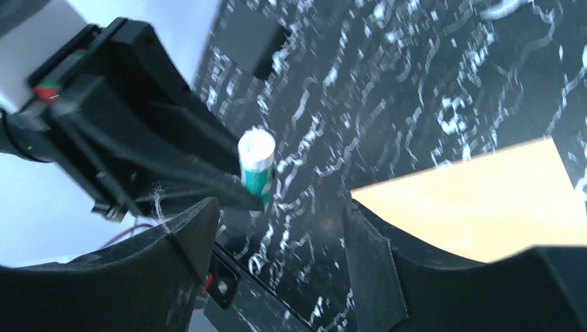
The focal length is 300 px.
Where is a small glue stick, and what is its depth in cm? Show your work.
Location: (257, 141)
Opposite edges: (240, 167), (272, 170)
Size in the image = sqrt((272 - 240)^2 + (170 - 167)^2) = 32 px
Physical size ≈ 1.9 cm
Distance from the camera = focal length * physical size / size in the image = 300 * 1.9 / 32 = 17.8 cm
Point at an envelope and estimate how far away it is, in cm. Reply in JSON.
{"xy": [492, 205], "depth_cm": 30.8}
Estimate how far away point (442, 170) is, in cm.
34.2
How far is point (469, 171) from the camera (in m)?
0.325
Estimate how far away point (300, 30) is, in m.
0.514
